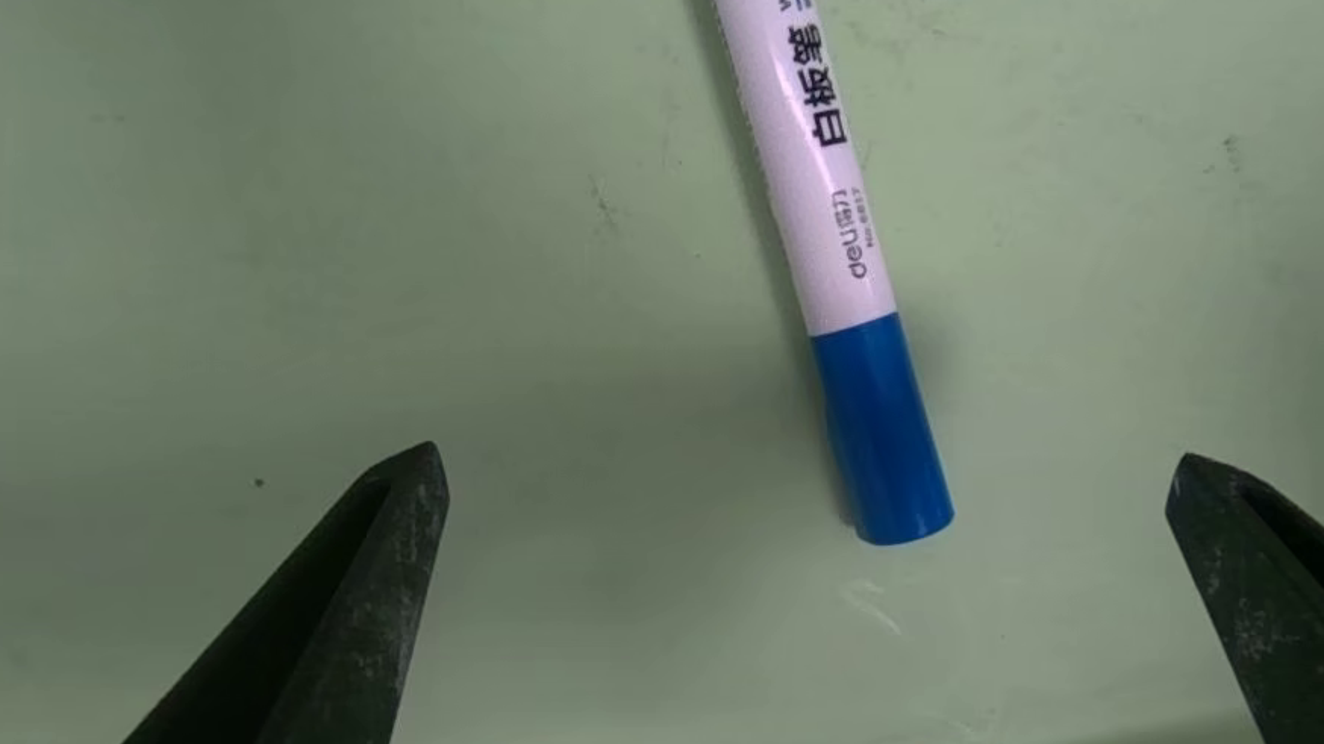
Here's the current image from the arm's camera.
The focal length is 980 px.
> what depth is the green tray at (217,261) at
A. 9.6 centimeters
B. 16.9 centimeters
B
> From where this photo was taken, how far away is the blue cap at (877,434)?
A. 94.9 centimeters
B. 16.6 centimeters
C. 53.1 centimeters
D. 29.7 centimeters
B
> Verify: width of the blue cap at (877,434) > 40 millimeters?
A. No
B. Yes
A
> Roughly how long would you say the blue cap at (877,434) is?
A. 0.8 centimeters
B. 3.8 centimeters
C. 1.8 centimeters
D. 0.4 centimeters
B
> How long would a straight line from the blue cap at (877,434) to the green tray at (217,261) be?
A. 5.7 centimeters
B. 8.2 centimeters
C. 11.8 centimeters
C
